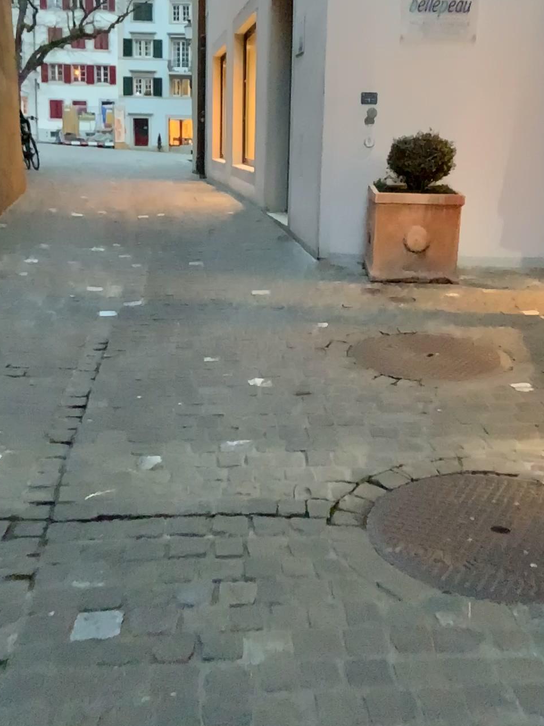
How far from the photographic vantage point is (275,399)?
3.53 meters

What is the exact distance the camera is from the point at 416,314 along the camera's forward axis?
4732mm

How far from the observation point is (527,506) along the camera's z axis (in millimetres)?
2685

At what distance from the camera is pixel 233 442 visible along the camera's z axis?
10.3 ft

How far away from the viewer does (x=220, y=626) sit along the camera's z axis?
2.12m

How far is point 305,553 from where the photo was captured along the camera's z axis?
244cm

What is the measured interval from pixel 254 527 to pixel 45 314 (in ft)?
8.15

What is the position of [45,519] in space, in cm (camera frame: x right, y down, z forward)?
(-64, 44, 261)

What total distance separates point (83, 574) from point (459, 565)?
955 millimetres

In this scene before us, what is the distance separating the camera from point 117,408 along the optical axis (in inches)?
135

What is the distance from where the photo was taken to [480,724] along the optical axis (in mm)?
1800

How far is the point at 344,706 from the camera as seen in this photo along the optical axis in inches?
72.7

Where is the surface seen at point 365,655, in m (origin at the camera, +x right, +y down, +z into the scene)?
(0.20, 0.63, 2.01)

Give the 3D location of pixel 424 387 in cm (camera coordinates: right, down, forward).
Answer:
(62, 10, 368)
